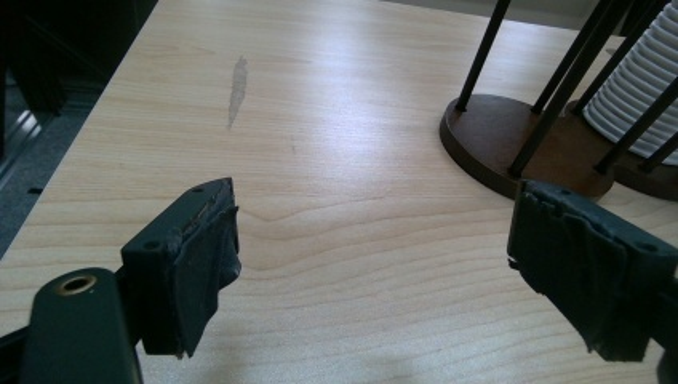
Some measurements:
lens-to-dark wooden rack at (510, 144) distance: 8.3 in
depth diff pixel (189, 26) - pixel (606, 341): 8.0 in
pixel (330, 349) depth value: 4.6 in
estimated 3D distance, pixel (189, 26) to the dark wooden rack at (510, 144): 10.1 in
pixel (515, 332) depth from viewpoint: 5.2 in
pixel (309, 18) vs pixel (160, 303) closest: pixel (160, 303)
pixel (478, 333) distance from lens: 5.1 in
